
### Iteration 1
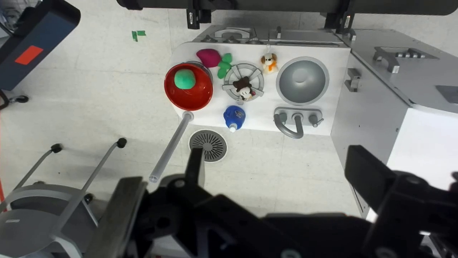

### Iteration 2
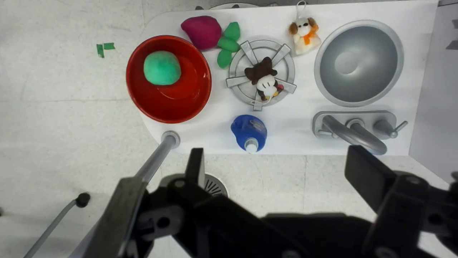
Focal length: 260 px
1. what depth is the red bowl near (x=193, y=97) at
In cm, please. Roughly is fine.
Depth: 54 centimetres.
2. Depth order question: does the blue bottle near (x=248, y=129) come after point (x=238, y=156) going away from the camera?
No
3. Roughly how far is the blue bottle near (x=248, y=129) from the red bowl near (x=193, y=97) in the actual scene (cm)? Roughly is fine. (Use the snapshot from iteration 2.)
Just about 14 centimetres.
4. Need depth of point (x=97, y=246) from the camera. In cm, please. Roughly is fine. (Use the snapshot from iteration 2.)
Point (x=97, y=246) sits about 8 centimetres away.
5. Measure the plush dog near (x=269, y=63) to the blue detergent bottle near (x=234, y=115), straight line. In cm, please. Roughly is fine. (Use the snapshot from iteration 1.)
About 20 centimetres apart.
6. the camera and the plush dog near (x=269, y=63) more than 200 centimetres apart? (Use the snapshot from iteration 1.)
No
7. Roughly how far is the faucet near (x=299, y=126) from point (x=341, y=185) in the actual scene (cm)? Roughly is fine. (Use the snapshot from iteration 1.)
I'd say 90 centimetres.
